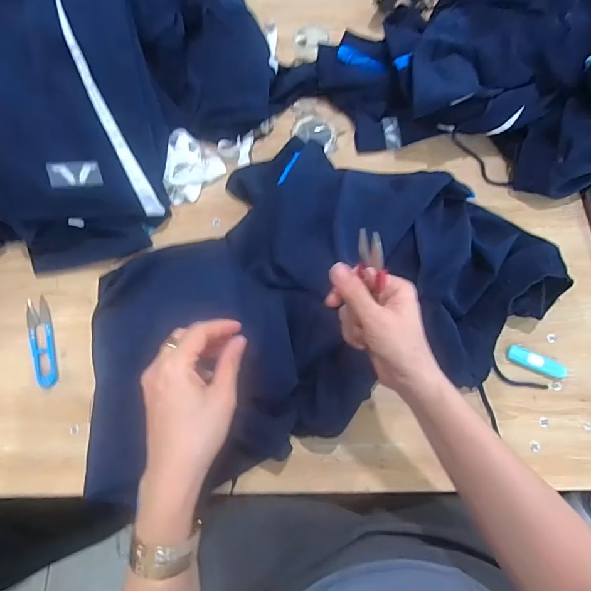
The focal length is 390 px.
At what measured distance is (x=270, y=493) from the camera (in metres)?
0.443

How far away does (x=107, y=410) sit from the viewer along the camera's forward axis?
45.0 cm

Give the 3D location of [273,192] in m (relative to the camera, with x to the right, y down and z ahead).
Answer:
(-0.029, -0.137, 0.515)

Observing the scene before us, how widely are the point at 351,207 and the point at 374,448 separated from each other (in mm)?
289

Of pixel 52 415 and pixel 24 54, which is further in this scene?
pixel 52 415

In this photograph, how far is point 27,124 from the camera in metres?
0.438

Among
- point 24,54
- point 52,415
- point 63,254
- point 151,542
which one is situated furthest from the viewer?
point 63,254

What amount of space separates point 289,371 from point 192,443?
0.168 metres

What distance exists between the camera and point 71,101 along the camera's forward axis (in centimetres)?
43.8

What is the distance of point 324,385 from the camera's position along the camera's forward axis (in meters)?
0.426

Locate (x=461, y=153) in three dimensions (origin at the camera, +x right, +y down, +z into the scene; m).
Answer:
(0.250, -0.214, 0.586)

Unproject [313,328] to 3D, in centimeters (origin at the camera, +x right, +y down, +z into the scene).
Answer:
(2.0, 3.7, 43.1)

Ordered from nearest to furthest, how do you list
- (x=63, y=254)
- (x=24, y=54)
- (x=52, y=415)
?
(x=24, y=54)
(x=52, y=415)
(x=63, y=254)

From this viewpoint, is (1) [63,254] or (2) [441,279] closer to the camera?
(2) [441,279]

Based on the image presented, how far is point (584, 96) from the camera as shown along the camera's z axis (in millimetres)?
507

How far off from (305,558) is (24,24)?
24.92 inches

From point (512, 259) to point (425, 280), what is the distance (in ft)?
0.389

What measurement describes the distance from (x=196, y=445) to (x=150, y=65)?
431mm

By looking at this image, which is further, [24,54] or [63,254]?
[63,254]

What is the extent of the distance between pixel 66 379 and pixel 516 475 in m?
0.487

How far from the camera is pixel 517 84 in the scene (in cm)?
50.4

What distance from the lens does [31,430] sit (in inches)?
18.15

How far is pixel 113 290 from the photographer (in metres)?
0.502
